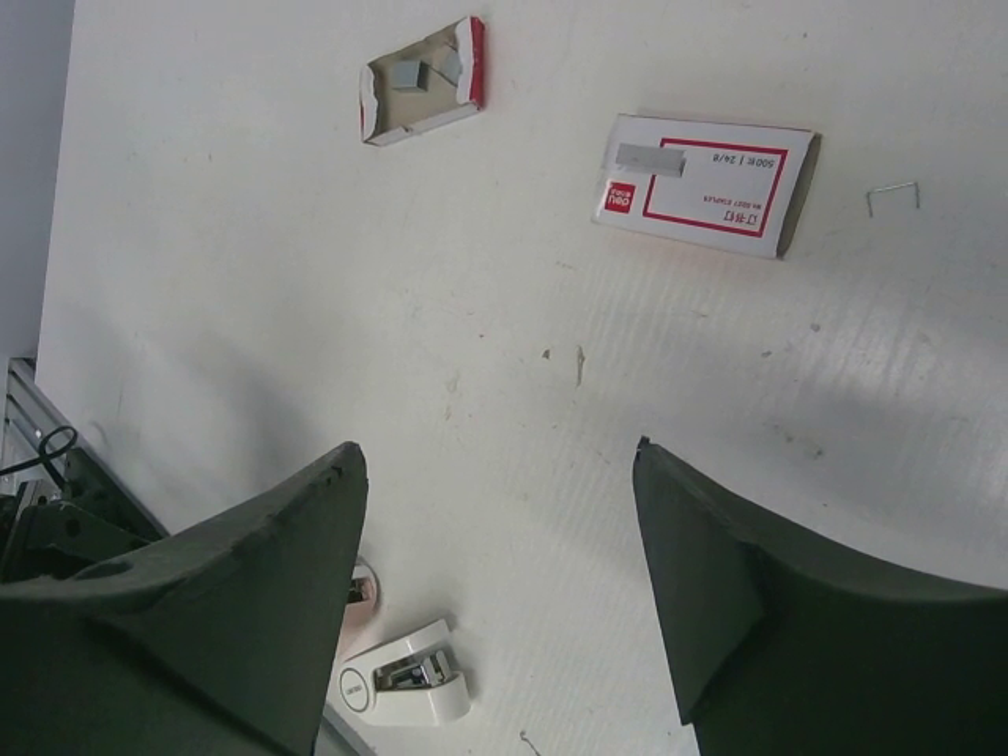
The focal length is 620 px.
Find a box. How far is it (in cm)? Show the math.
Pixel: (698, 181)
Endpoints: (693, 243), (717, 124)
Apparent size = √((717 − 693)² + (243 − 124)²) = 121 px
Real size ≈ 3.8 cm
Depth = focal length × real size / apparent size = 620 × 3.8 / 121 = 19.5 cm
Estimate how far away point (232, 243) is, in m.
0.40
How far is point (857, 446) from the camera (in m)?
0.19
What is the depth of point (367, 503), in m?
0.32
